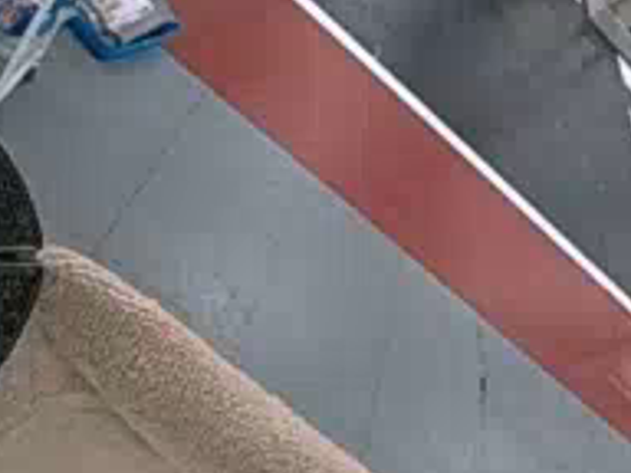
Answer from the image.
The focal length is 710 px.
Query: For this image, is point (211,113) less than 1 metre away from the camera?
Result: No
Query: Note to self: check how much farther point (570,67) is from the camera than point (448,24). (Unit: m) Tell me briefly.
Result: By about 1.13 metres.
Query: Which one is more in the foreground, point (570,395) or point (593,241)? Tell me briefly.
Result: Point (570,395) is nearer.
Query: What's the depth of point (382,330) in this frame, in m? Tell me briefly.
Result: Looks like 2.10 metres.
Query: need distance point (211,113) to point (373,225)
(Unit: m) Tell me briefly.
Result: Estimated: 0.65 metres.
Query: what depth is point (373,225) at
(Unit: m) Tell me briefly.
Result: Maybe 2.36 metres.
